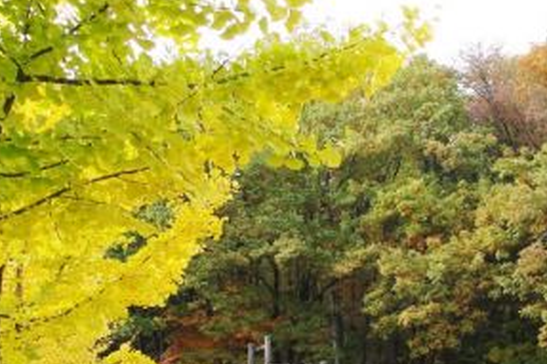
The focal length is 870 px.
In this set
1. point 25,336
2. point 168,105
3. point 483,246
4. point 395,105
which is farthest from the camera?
point 395,105

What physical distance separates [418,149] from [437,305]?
7268 mm

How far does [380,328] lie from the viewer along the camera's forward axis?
28.8 m

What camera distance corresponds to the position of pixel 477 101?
33.3 meters

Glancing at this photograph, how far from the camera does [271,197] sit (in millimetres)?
32003

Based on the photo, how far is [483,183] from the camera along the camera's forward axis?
28.5 metres

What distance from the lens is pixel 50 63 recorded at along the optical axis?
345 centimetres

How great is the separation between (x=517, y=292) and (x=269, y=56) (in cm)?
2310

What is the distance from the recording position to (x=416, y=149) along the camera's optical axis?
3149 centimetres

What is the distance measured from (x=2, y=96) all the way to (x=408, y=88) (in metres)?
29.5

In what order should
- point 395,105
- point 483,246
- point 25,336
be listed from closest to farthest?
point 25,336
point 483,246
point 395,105

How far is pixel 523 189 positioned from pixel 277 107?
22.8 metres

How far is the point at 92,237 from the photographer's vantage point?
7532 millimetres

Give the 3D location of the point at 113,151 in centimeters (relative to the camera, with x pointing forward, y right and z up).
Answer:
(349, -62, 12)

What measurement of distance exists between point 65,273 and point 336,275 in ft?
75.3

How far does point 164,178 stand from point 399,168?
96.5ft

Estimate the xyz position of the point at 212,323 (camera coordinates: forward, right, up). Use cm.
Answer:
(3133, -216, -504)

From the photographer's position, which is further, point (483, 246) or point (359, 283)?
point (359, 283)

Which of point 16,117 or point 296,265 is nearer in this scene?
point 16,117

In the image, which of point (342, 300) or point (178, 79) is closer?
point (178, 79)

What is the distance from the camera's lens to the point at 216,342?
1250 inches

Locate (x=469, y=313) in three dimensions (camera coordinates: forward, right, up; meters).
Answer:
(27.17, 6.20, -4.15)

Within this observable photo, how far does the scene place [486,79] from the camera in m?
33.7
